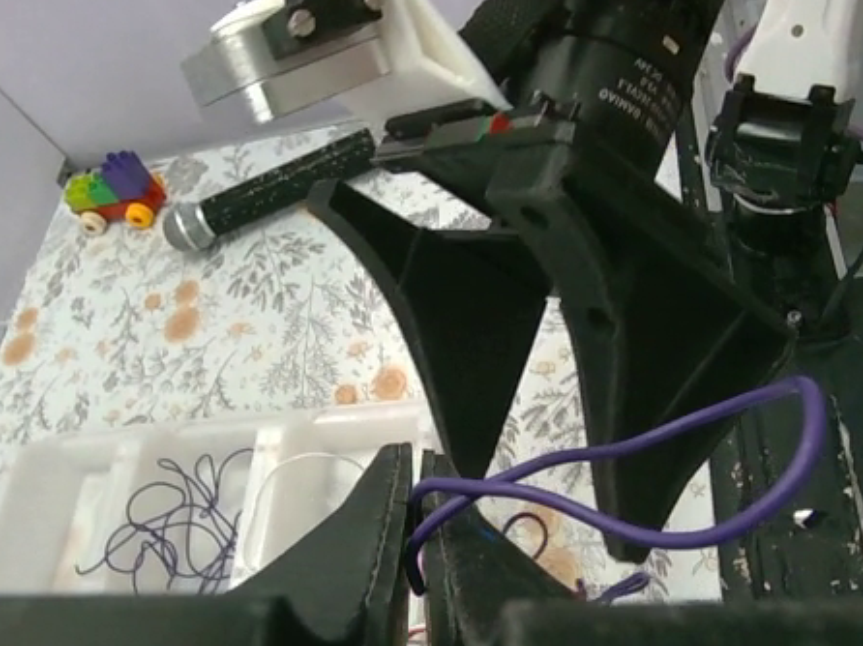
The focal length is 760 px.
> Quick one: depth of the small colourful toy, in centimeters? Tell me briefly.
About 80.8 cm.
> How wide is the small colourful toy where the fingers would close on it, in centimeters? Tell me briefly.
I'd say 7.2 cm.
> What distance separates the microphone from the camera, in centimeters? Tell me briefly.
Maybe 74.8 cm.
